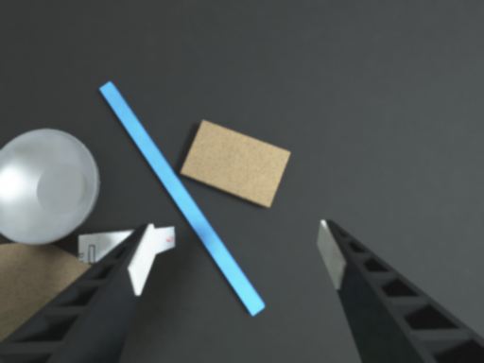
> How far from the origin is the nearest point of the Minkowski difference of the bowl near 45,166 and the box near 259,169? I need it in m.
0.07
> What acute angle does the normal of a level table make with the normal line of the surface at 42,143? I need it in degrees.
49
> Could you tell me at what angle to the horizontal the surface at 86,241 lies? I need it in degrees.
1
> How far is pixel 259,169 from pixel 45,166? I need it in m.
0.21
